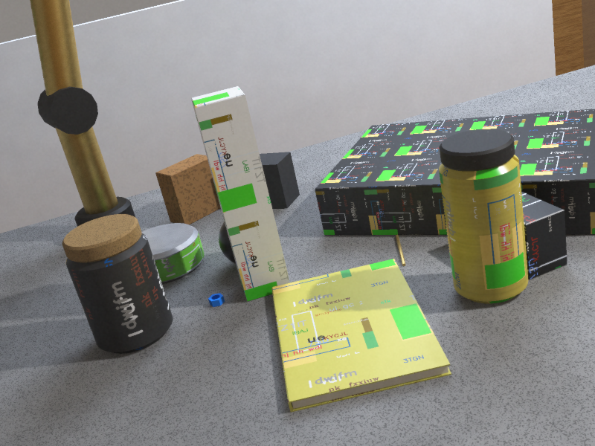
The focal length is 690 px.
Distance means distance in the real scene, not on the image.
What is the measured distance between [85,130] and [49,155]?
0.357m

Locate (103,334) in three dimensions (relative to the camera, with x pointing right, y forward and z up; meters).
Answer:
(-0.169, 0.599, -0.097)

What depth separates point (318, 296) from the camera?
612mm

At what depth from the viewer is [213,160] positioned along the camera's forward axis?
1.944 feet

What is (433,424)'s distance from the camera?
45.1 cm

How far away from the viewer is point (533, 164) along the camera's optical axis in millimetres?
665

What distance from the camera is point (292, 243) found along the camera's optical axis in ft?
2.445

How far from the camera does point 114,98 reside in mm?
1126

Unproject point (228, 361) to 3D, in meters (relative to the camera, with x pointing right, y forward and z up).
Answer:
(-0.056, 0.566, -0.114)

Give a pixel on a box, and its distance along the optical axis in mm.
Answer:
[188, 189], 844 mm

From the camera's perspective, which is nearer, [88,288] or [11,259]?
[88,288]

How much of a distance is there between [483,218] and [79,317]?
409 millimetres

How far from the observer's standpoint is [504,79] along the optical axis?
4.266ft

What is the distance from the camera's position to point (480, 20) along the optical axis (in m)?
1.246

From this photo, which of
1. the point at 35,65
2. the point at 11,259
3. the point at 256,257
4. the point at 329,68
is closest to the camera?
the point at 256,257

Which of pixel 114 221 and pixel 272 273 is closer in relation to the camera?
pixel 114 221

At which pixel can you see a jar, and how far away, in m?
[117, 283], 0.577 m

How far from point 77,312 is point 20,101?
528 millimetres

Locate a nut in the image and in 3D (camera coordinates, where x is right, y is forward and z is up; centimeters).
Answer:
(216, 299), at (-7.6, 65.1, -7.3)

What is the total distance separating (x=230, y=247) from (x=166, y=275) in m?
0.079
